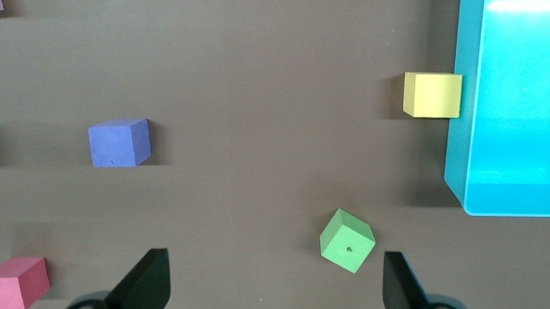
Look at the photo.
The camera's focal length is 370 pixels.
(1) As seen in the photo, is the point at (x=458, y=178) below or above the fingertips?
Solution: above
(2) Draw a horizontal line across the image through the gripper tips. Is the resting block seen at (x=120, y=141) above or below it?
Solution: above
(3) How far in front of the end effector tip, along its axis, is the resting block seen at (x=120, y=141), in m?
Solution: 0.357
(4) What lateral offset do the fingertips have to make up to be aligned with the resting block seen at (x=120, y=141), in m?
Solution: left by 0.247
